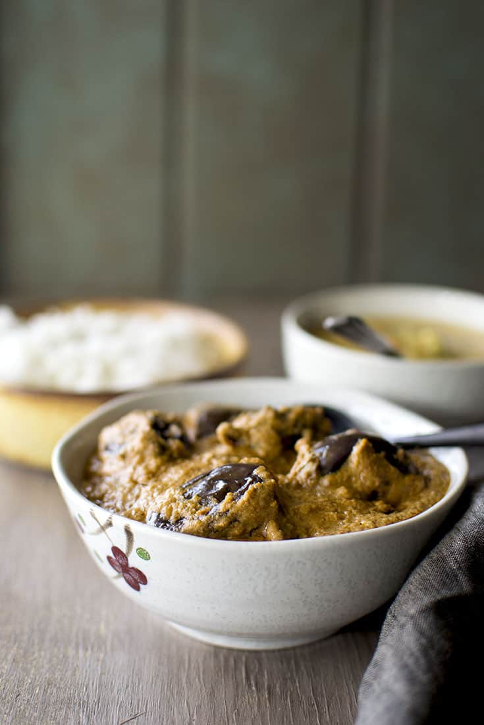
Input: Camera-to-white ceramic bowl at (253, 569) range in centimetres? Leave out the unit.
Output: 43.0
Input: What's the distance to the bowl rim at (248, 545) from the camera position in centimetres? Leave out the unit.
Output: 42.5
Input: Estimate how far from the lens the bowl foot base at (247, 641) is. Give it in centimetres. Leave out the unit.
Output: 47.4
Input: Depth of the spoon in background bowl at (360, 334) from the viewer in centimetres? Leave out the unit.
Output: 65.4
